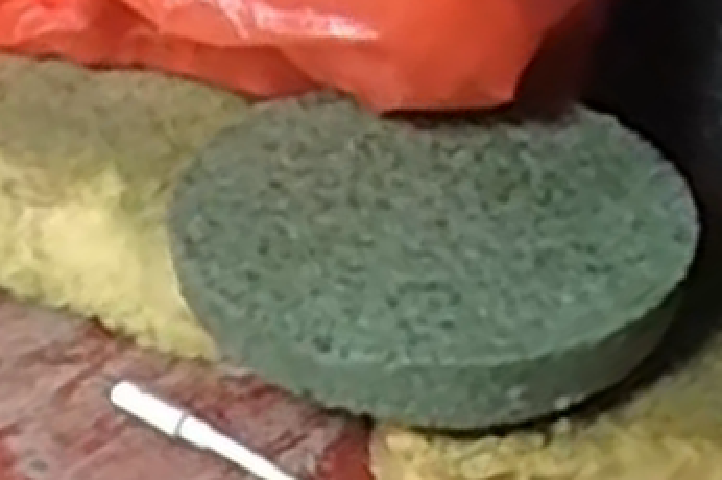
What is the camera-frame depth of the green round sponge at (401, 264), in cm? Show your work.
Edge pixels: (167, 234), (696, 257)
Physical size parallel to the image plane ≈ 11.2 cm
Size in pixels = √((696 - 167)² + (257 - 234)²) = 529 px
Focal length ≈ 1640 px
Distance from the camera = focal length · physical size / size in pixels = 1640 · 11.2 / 529 = 34.7 cm
